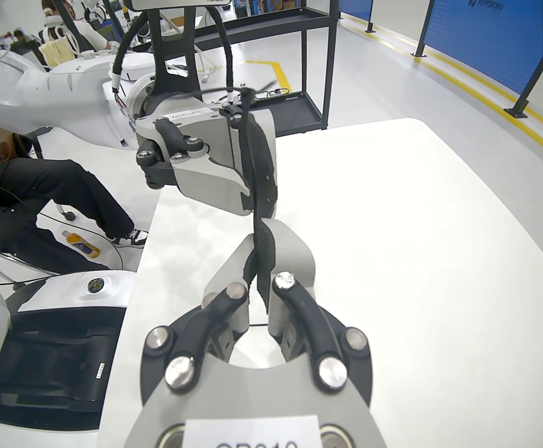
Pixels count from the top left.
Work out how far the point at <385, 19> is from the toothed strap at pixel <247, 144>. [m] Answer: 3.930 m.
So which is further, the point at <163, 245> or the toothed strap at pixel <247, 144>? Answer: The point at <163, 245>.
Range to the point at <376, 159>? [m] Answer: 0.374 m.
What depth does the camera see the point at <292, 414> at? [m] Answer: 0.052 m.
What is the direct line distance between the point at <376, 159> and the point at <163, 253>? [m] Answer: 0.424 m.
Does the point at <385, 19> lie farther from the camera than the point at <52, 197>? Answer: Yes.
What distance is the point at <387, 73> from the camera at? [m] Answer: 1.801 m.
